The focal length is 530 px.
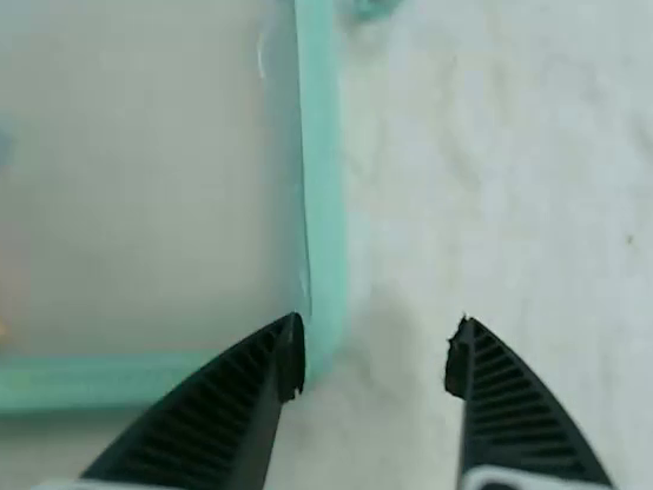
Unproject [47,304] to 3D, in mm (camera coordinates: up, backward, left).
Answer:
(-19, -175, 90)

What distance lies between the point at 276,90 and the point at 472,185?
0.251ft

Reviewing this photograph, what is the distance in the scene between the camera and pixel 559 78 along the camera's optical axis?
0.633ft

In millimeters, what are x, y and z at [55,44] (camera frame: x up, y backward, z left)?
(73, -198, 98)

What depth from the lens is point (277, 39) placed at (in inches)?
7.65

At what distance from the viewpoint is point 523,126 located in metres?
0.189

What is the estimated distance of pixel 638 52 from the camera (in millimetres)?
195

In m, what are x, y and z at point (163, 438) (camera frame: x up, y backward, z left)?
(-0.033, -0.091, 0.028)

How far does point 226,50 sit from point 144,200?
2.44 inches

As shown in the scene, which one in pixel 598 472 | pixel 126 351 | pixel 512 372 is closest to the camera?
pixel 598 472

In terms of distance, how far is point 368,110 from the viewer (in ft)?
0.631

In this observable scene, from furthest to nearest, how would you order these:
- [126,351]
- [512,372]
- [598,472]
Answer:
1. [126,351]
2. [512,372]
3. [598,472]

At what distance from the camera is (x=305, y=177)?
177 mm

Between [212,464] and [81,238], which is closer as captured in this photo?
[212,464]

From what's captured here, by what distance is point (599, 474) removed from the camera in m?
0.081

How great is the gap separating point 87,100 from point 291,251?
91 mm

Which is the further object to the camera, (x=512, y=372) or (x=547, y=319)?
(x=547, y=319)

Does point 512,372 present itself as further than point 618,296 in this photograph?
No

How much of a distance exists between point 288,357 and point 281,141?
0.089 m

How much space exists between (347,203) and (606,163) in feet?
0.302

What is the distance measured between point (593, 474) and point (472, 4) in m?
0.175

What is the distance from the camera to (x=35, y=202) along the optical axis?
18.4 cm

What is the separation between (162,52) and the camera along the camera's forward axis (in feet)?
0.642
